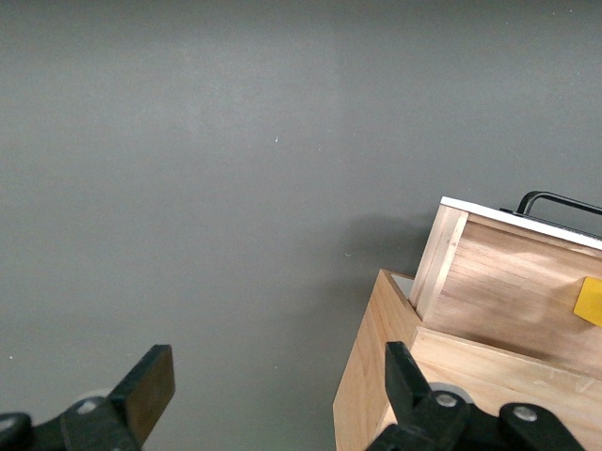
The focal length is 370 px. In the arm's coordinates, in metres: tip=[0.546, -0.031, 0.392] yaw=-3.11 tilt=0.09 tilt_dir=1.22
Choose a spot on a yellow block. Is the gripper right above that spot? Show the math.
Yellow block: at (588, 307)
Spot straight below the gripper: (306, 225)
Gap right in the image ≈ 0.330 m
Gap up in the image ≈ -0.078 m
Image right, in the arm's axes = (cos(yaw), sin(yaw)) = (cos(-3.11), sin(-3.11)) = (-1.000, -0.032)
Image up, in the arm's axes = (-sin(yaw), cos(yaw)) = (0.032, -1.000)
Move = gap right × image right + gap up × image up = 0.330 × (-1.000, -0.032) + (-0.078) × (0.032, -1.000) = (-0.332, 0.067) m
Target = tip + move = (0.546, -0.031) + (-0.332, 0.067) = (0.214, 0.036) m
Length of the move = √((-0.332)² + 0.067²) = 0.339 m
Lined up (within 0.02 m)? 0.339 ≥ 0.02, so no
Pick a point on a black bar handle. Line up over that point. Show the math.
Black bar handle: at (531, 196)
Spot straight below the gripper: (306, 225)
Gap right in the image ≈ 0.249 m
Gap up in the image ≈ 0.052 m
Image right, in the arm's axes = (cos(yaw), sin(yaw)) = (cos(-3.11), sin(-3.11)) = (-1.000, -0.032)
Image up, in the arm's axes = (-sin(yaw), cos(yaw)) = (0.032, -1.000)
Move = gap right × image right + gap up × image up = 0.249 × (-1.000, -0.032) + 0.052 × (0.032, -1.000) = (-0.247, -0.060) m
Target = tip + move = (0.546, -0.031) + (-0.247, -0.060) = (0.299, -0.091) m
Length of the move = √((-0.247)² + (-0.060)²) = 0.254 m
Already lined up (within 0.02 m)? 0.254 ≥ 0.02, so no
